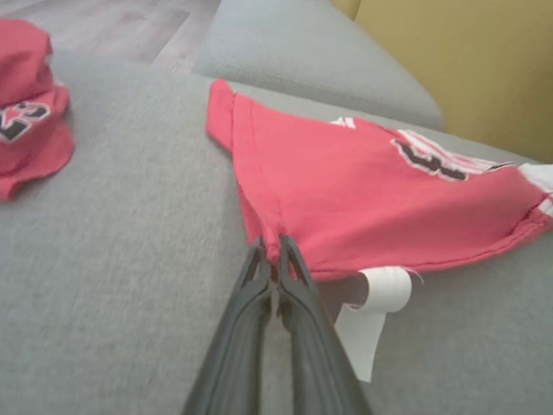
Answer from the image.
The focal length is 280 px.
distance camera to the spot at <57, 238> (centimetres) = 15
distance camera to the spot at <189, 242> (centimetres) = 16
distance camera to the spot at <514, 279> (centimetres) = 21
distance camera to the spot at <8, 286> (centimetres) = 12
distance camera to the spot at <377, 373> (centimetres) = 14
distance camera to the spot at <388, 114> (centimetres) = 58
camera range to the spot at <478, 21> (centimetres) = 64
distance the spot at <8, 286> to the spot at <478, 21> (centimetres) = 91
